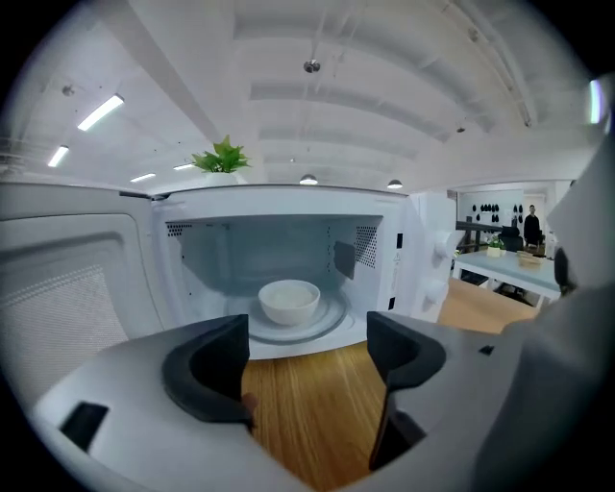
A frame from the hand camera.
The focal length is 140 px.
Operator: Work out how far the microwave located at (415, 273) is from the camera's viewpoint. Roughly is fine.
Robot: 18 centimetres
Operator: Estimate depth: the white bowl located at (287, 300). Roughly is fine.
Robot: 24 centimetres
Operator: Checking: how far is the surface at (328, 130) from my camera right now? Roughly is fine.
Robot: 326 centimetres
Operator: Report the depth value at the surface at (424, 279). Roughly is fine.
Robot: 18 centimetres
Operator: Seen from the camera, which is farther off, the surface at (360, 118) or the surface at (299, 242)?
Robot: the surface at (360, 118)
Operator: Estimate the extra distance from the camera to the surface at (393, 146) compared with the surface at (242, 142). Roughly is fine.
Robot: 140 centimetres
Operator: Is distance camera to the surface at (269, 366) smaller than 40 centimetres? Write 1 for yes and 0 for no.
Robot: 1
